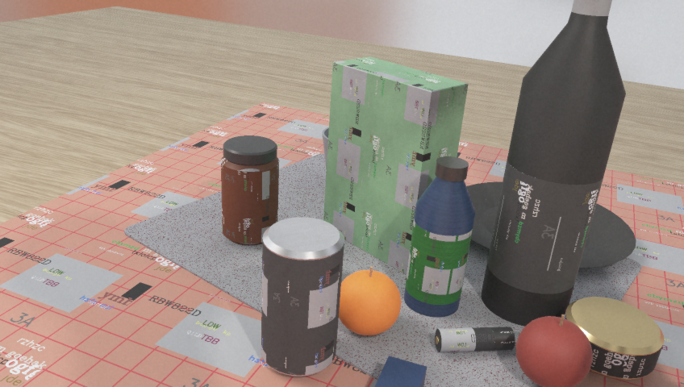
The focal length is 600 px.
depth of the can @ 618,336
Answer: 53.3 cm.
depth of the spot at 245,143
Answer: 67.9 cm.
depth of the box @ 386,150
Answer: 64.2 cm.
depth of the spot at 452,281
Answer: 58.6 cm.
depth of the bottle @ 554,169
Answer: 52.8 cm.
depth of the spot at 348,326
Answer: 55.2 cm.
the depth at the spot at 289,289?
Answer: 47.0 cm.
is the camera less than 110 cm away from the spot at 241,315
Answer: Yes.
